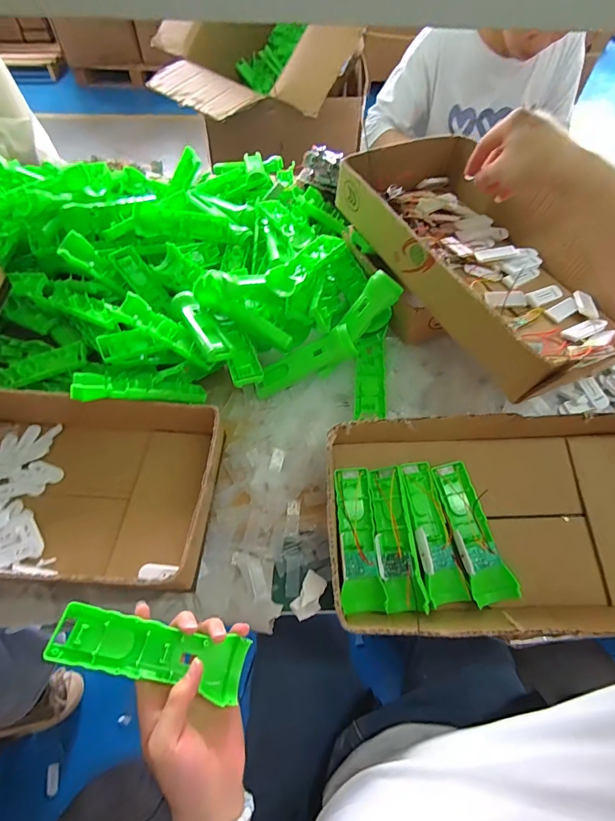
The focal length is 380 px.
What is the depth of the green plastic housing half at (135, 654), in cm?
32.5
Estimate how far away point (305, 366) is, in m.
0.521
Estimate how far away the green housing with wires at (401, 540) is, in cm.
43.5
